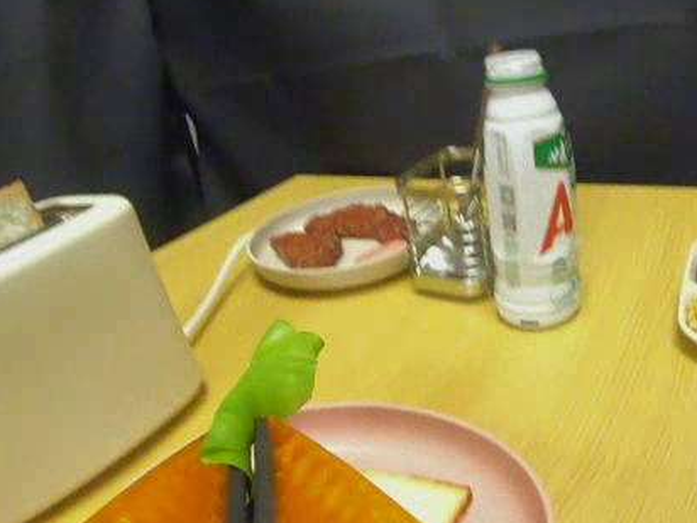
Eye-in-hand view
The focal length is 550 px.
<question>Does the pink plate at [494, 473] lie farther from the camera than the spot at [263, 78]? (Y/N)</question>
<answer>N</answer>
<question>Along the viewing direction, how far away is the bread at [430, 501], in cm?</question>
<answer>22.3 centimeters</answer>
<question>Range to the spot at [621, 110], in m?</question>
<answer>0.593 meters</answer>
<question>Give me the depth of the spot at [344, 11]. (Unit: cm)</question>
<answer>72.2 centimeters</answer>
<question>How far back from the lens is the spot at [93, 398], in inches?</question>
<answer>11.3 inches</answer>
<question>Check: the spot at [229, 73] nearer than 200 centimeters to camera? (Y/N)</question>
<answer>Y</answer>
